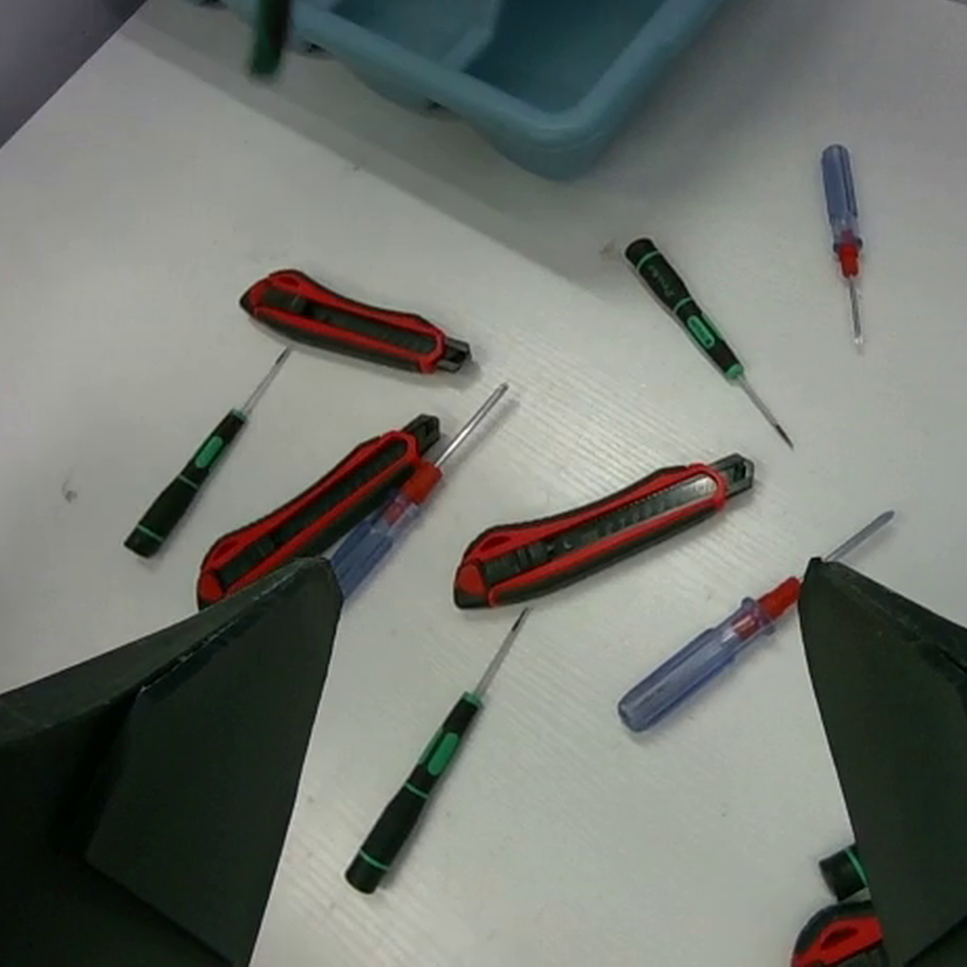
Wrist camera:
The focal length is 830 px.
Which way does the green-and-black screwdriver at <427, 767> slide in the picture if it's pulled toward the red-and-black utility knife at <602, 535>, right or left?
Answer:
right
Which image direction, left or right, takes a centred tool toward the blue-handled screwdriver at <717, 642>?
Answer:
right
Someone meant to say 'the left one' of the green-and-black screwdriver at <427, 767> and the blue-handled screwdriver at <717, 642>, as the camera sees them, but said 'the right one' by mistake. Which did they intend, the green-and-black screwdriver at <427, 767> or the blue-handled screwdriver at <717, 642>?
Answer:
the green-and-black screwdriver
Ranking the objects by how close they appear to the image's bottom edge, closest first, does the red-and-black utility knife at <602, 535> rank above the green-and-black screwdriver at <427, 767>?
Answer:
no
